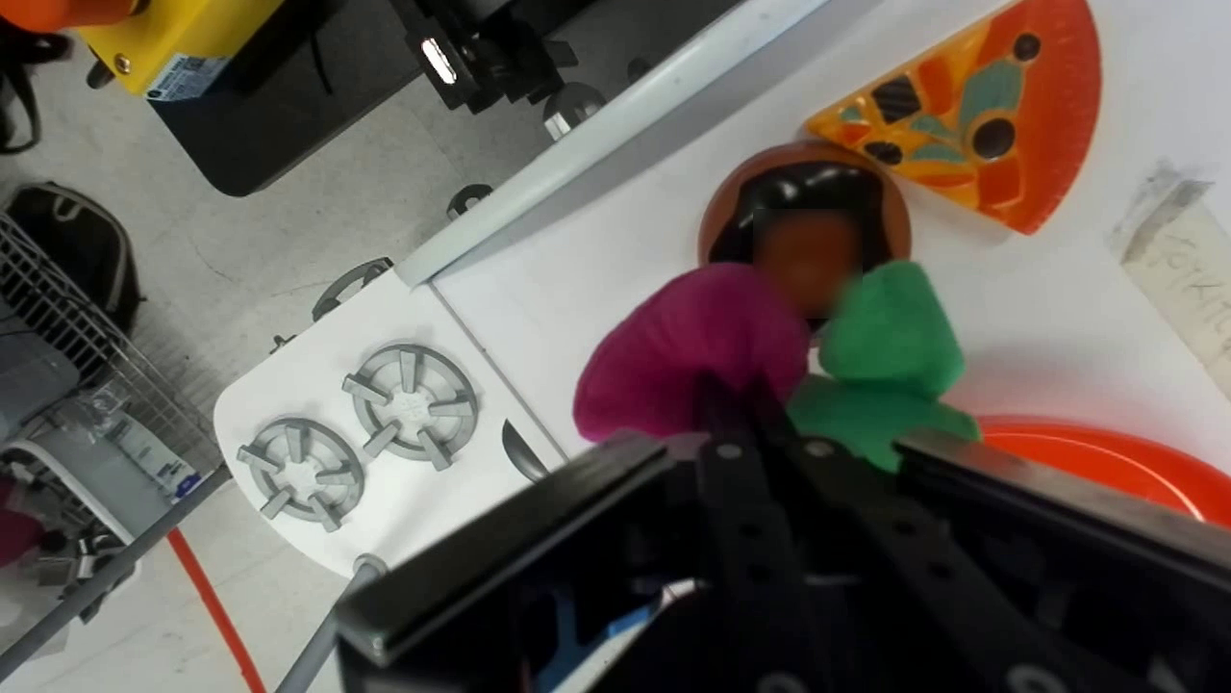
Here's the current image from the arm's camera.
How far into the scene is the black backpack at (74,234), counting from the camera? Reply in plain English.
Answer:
Its depth is about 119.6 cm.
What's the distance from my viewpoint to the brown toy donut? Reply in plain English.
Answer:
About 19.5 cm.
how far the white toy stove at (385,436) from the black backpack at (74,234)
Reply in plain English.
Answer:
Somewhere around 85.9 cm.
